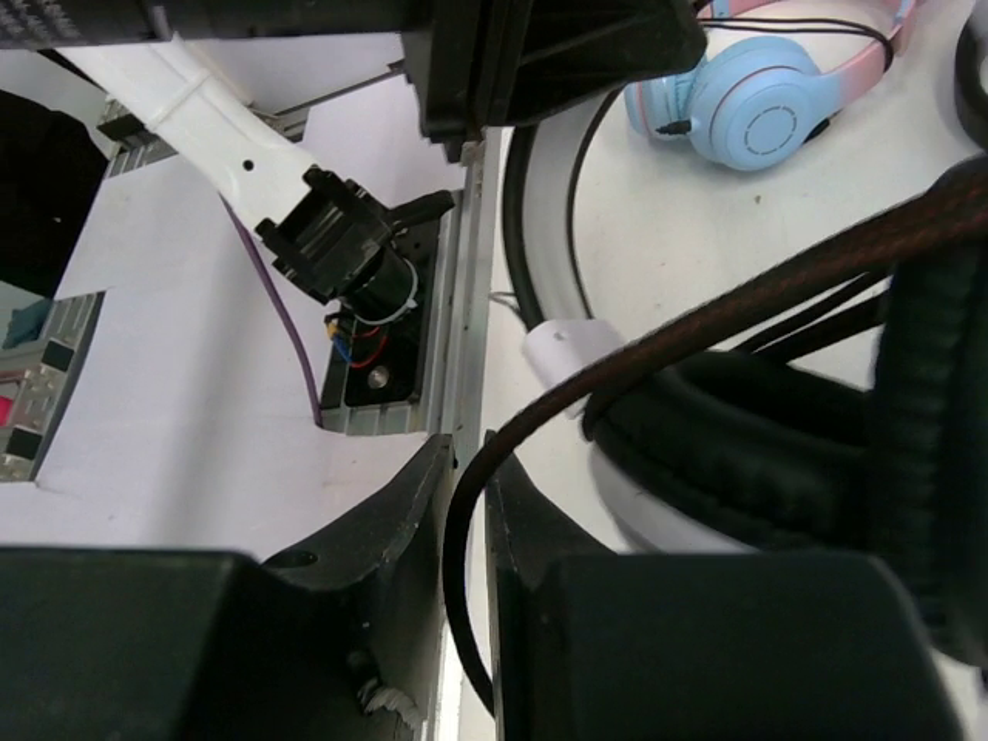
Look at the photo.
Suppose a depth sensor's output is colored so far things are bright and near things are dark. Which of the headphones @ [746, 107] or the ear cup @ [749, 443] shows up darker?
the ear cup

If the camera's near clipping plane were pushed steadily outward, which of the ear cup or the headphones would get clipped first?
the ear cup

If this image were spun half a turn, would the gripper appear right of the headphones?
yes

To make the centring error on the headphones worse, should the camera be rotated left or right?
left

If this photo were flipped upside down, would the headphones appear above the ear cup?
no

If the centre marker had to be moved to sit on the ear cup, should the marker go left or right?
right

